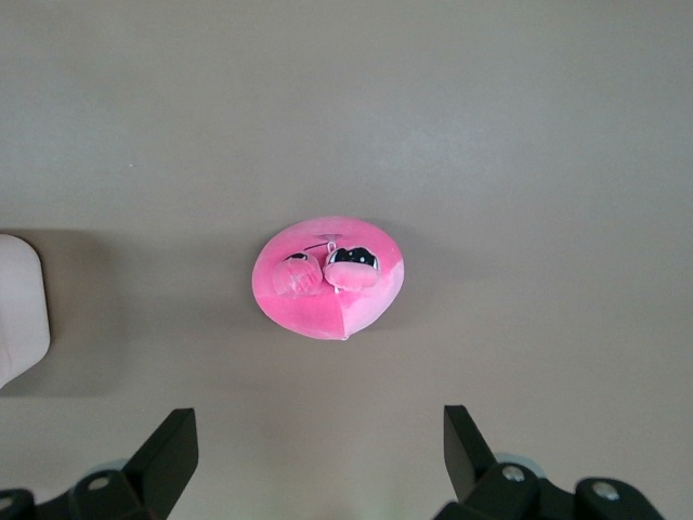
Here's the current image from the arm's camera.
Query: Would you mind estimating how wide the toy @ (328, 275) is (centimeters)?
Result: Close to 18.2 centimeters.
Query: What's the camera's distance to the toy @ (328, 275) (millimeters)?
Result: 415 millimeters, roughly.
